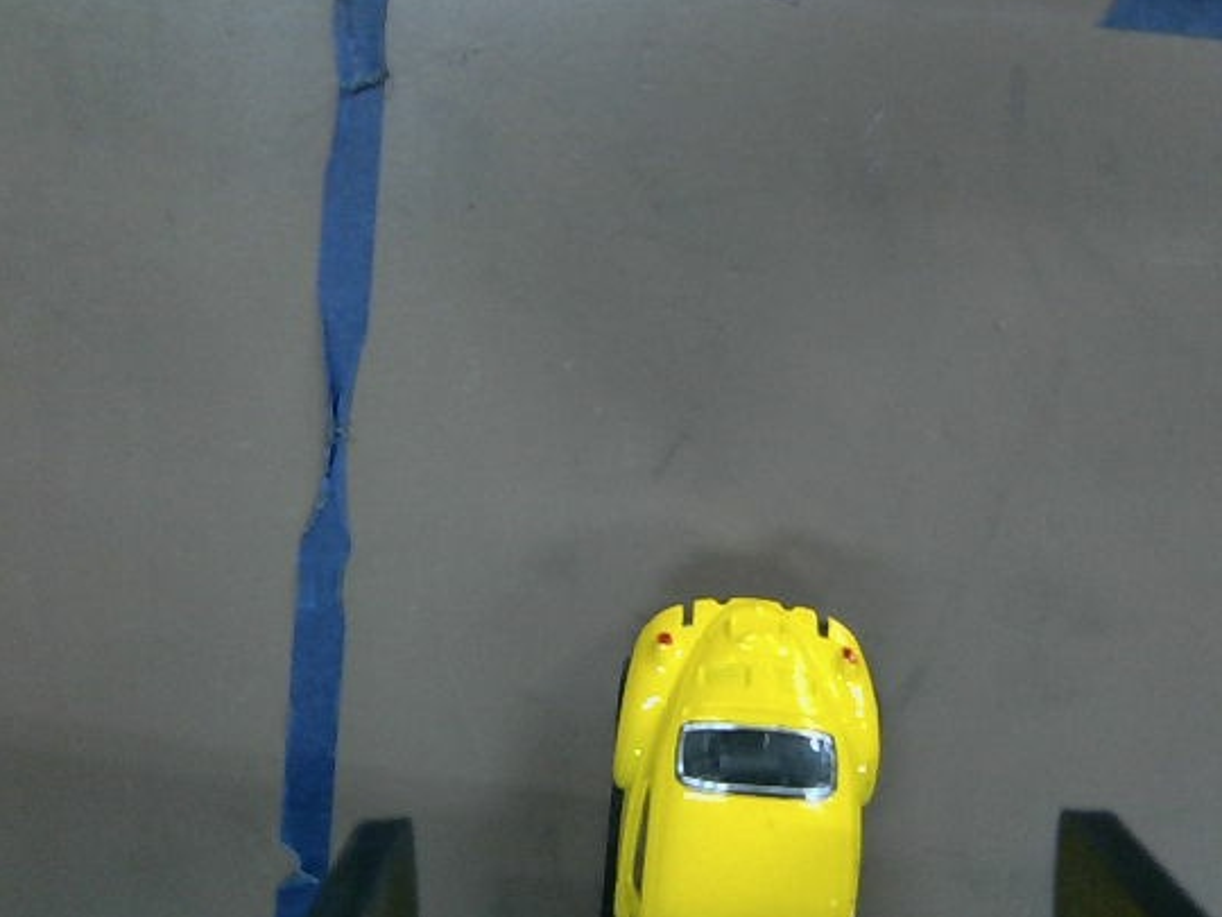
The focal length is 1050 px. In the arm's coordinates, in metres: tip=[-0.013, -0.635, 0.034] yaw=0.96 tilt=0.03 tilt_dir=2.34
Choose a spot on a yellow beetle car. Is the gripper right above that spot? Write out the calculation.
Yellow beetle car: at (745, 761)
Going straight down, the gripper lands at: (729, 835)
Error right in the picture ~ 0.003 m
Error up in the picture ~ 0.011 m
Picture right, in the arm's axes = (cos(yaw), sin(yaw)) = (cos(0.96), sin(0.96)) = (0.574, 0.819)
Picture up, in the arm's axes = (-sin(yaw), cos(yaw)) = (-0.819, 0.574)
Move = error right * picture right + error up * picture up = 0.003 * (0.574, 0.819) + 0.011 * (-0.819, 0.574) = (-0.007, 0.009) m
Goal = tip + move = (-0.013, -0.635) + (-0.007, 0.009) = (-0.020, -0.626) m
Length of the move = sqrt((-0.007)**2 + 0.009**2) = 0.011 m
Lined up (within 0.02 m)? 0.011 < 0.02, so yes
